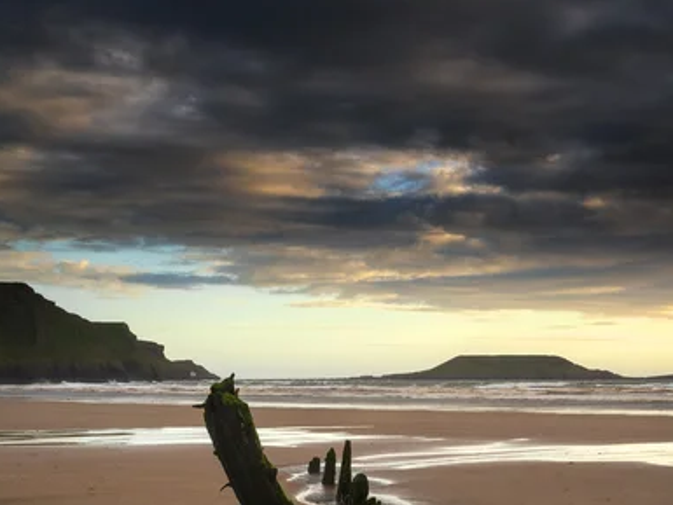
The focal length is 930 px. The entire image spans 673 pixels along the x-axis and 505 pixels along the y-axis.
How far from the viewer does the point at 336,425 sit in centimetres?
3844

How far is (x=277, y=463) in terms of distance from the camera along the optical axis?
23.4m

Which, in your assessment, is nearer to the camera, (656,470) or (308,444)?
(656,470)

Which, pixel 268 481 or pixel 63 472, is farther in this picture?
pixel 63 472

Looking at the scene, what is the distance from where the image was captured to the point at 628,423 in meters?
36.5

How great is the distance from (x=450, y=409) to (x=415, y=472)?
31.3 meters

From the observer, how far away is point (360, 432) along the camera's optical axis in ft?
112

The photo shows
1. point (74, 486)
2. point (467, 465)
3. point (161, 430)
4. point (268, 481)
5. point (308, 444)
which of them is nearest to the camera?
point (268, 481)

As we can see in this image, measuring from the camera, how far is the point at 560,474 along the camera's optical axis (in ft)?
63.2

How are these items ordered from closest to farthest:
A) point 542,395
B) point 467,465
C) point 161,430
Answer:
point 467,465, point 161,430, point 542,395

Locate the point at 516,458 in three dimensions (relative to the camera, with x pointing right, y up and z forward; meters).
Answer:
(4.43, -5.08, 22.74)

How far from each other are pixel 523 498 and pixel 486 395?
58404 mm

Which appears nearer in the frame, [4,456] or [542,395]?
[4,456]

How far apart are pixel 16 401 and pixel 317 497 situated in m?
51.7

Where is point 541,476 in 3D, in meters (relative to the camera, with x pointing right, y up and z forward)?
(4.20, -4.60, 18.97)

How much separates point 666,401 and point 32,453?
45.1 meters

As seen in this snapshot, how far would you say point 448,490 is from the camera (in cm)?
1734

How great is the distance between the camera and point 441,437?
31.1 meters

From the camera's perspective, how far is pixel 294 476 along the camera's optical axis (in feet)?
68.3

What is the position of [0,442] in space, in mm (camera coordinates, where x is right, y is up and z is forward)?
(-10224, -5812, 28205)

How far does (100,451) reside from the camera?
25.2m

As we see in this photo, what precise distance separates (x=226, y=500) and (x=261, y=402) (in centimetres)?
4463

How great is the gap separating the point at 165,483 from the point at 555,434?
17127 millimetres
